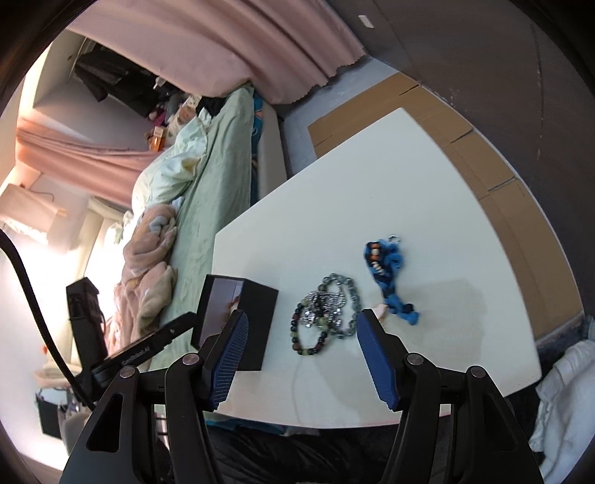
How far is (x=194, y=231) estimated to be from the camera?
1.954 feet

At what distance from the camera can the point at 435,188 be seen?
0.657 ft

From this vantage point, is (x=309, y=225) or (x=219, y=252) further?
(x=219, y=252)

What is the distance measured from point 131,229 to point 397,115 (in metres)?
2.088

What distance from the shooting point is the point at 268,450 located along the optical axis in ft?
1.221

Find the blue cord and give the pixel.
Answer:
(389, 283)

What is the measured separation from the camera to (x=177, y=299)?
51.7 cm

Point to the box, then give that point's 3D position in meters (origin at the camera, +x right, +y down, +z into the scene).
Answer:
(257, 320), at (-0.054, 0.080, 0.276)

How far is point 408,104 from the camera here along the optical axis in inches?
31.54

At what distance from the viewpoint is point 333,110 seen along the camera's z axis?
1.146 m

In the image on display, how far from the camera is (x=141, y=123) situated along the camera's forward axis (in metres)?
1.759

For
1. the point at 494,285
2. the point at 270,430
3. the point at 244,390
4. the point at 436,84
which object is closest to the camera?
the point at 494,285

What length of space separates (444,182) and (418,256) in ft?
0.276

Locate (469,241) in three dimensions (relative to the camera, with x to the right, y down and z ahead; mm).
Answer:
(150, -14, 164)

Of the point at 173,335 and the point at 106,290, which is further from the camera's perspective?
the point at 106,290

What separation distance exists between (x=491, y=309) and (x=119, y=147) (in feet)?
7.842

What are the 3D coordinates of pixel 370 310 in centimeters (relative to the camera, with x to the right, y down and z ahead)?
(3.6, 2.8, 11.2)

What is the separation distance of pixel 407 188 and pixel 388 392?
21.7 cm

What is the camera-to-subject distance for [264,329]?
0.930ft

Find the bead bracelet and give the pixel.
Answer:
(309, 335)
